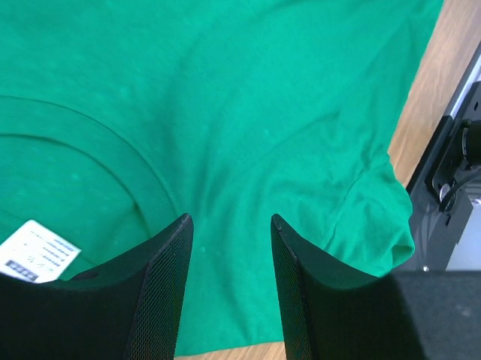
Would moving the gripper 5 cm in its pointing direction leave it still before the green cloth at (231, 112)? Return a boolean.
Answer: True
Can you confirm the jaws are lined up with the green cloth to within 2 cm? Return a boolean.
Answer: True
